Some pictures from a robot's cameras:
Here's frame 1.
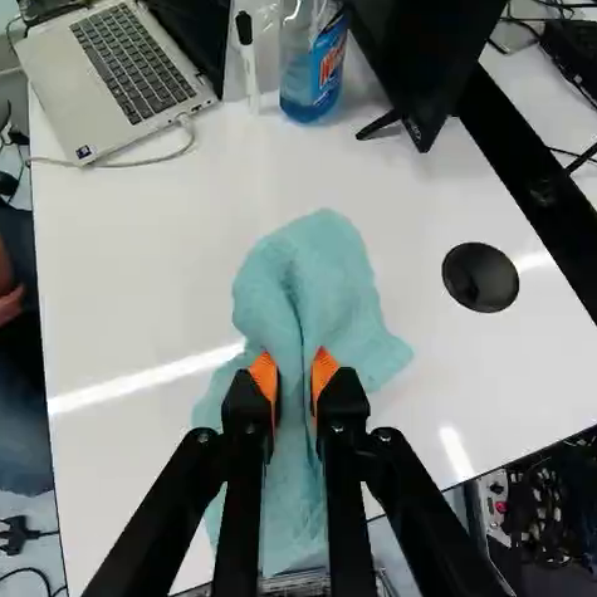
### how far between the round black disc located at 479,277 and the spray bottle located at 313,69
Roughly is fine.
Just about 32 cm.

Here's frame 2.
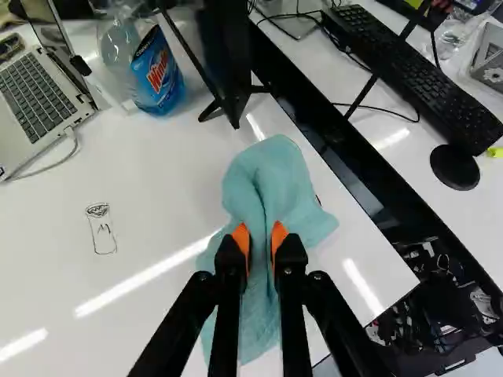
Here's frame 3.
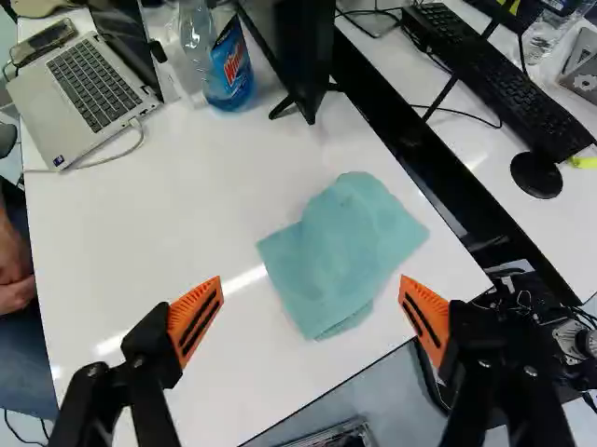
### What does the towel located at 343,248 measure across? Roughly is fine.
About 16 cm.

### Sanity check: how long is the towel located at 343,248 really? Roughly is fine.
It's about 23 cm long.

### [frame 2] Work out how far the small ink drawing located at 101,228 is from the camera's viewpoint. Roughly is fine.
30 cm or so.

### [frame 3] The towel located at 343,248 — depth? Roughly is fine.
Somewhere near 32 cm.

